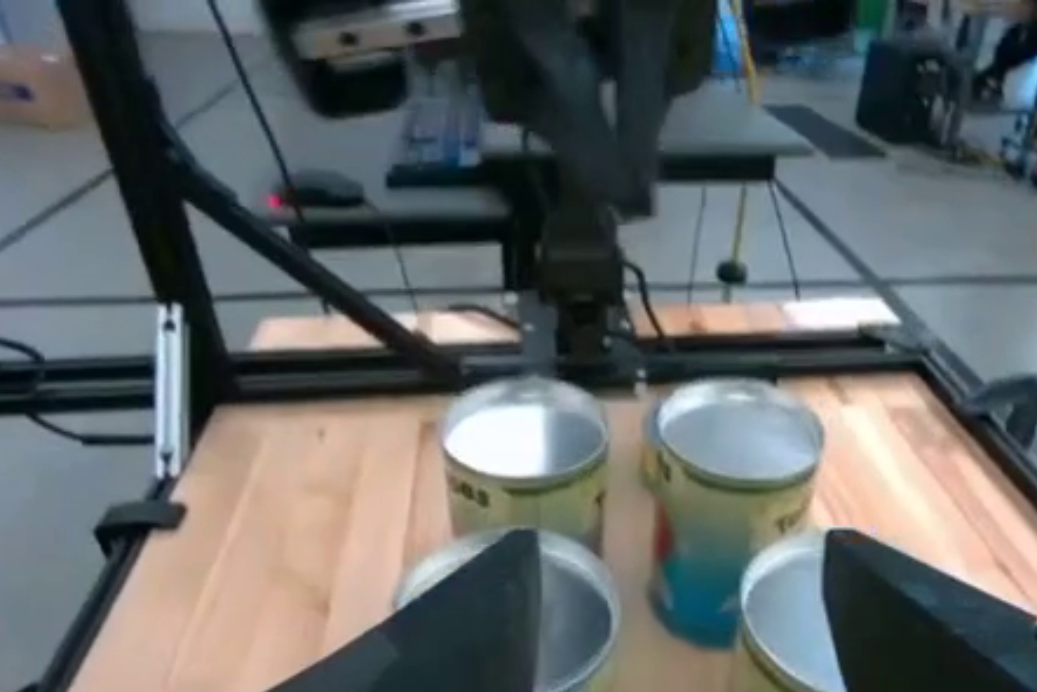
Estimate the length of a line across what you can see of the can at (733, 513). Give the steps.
Real span ≈ 5.9 cm
Endpoints: (657, 511), (805, 516)
Apparent span = √((805 − 657)² + (516 − 511)²) = 148 px
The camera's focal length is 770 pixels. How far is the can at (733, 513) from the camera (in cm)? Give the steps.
Distance = focal length × real span ÷ apparent span = 770 × 5.9 ÷ 148 = 30.7 cm
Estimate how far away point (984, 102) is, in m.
4.68
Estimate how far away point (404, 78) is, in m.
0.25
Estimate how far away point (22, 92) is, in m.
4.38
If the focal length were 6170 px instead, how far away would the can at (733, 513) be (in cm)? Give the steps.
Distance = focal length × real span ÷ apparent span = 6170 × 5.9 ÷ 148 = 246.0 cm
